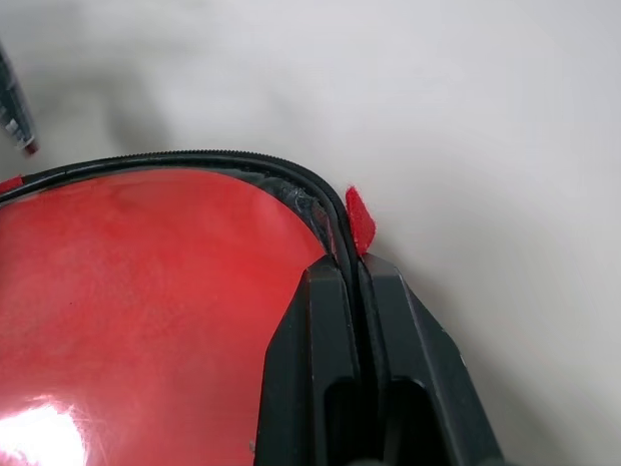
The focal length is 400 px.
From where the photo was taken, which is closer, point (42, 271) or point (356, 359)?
point (356, 359)

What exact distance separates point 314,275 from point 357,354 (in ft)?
0.064

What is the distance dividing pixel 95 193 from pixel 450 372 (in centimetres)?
12.5

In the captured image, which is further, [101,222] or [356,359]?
[101,222]

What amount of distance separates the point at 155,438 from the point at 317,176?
3.17 inches

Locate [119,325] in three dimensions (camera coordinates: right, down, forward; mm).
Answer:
(-52, 25, 107)

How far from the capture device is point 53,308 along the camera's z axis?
0.367 ft

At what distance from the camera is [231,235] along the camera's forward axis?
0.114 meters

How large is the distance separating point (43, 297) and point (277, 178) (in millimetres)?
77

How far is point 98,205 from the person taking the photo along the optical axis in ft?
0.428

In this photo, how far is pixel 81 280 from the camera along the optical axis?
0.115m

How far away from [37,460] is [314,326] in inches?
3.28

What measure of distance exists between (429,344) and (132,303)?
0.081 m

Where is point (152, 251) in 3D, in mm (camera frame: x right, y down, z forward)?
(-46, 5, 116)

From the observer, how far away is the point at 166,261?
113mm

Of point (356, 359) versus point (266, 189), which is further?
point (266, 189)

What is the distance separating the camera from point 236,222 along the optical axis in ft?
0.380

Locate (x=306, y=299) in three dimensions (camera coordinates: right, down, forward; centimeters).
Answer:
(-0.1, 1.2, 7.3)

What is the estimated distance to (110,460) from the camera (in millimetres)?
92

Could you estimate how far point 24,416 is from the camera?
10.0 centimetres

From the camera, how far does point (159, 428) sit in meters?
0.093
